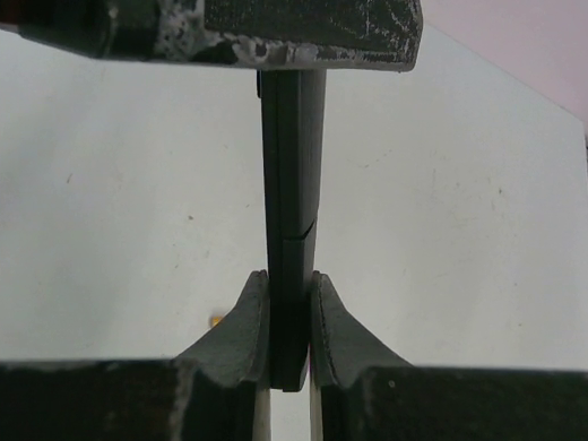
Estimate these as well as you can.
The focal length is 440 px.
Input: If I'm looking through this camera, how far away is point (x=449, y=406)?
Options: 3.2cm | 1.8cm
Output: 3.2cm
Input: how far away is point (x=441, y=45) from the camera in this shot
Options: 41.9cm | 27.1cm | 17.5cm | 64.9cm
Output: 64.9cm
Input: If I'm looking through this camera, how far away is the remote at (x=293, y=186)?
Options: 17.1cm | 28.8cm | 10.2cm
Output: 10.2cm
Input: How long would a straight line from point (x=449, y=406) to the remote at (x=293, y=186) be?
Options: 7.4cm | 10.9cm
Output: 7.4cm
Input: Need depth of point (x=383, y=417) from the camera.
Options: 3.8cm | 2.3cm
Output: 3.8cm
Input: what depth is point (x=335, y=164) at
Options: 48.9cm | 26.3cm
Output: 48.9cm
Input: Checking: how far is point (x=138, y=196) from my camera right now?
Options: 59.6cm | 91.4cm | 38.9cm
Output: 38.9cm
